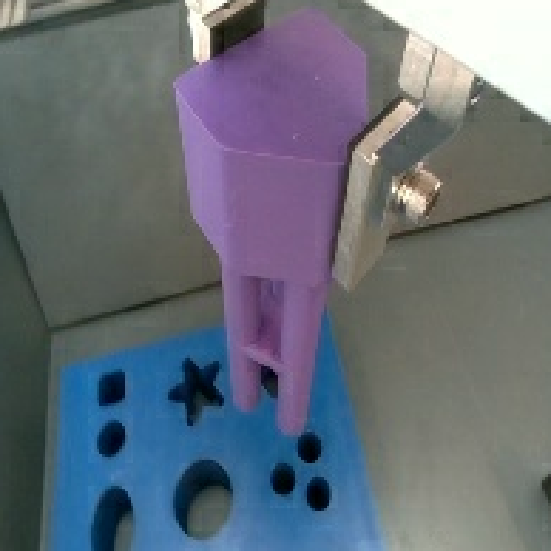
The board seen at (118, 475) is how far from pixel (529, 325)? roughly 38.2 centimeters
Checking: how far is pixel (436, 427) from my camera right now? Roughly 38.7 centimeters from the viewpoint.
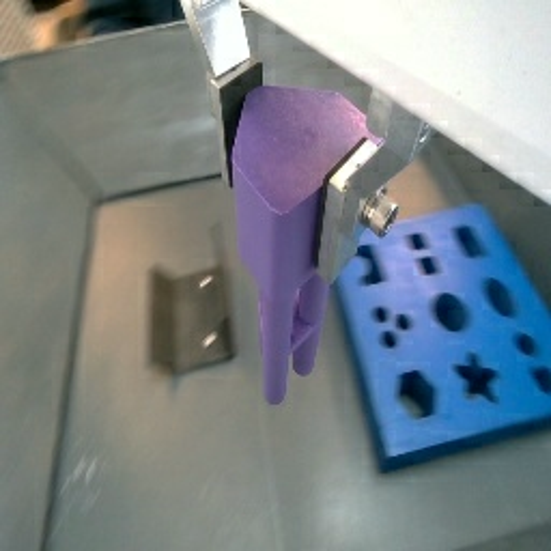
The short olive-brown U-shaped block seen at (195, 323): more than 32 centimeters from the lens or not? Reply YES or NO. YES.
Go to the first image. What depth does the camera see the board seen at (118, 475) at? I'd estimate 32.8 centimeters.
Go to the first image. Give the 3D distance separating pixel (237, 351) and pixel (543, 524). Just about 29.3 centimeters.
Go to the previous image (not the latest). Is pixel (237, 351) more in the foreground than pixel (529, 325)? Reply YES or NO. YES.
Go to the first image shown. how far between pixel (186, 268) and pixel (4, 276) roughly 16.7 centimeters
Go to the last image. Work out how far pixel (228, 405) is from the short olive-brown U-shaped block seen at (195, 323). It comes to 10.4 centimeters.
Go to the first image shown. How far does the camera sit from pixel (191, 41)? I'd estimate 41.7 centimeters.
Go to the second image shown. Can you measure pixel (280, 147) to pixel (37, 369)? About 43.9 centimeters.
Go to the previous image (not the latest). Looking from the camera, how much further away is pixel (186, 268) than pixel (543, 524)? The gap is 10.1 centimeters.
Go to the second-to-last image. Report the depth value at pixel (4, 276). Around 39.9 centimeters.
